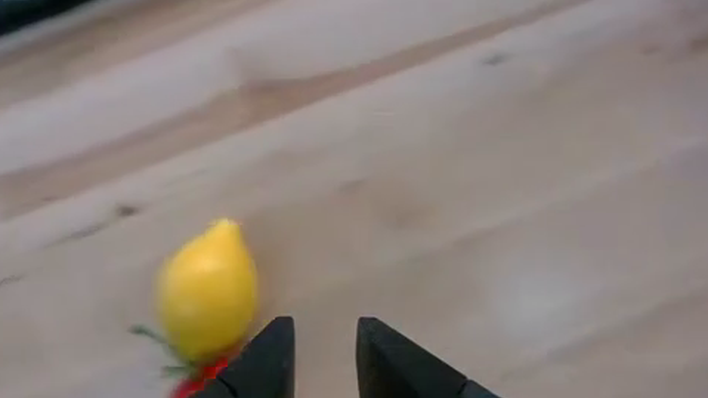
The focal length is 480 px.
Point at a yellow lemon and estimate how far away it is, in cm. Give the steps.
Pixel: (206, 289)
Opposite edges: (186, 244), (231, 347)
Apparent size = √((231 − 186)² + (347 − 244)²) = 112 px
Real size ≈ 4.9 cm
Distance = focal length × real size ÷ apparent size = 480 × 4.9 ÷ 112 = 21.0 cm
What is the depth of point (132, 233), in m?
0.24
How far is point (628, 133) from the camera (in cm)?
22.6
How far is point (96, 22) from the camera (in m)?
0.24
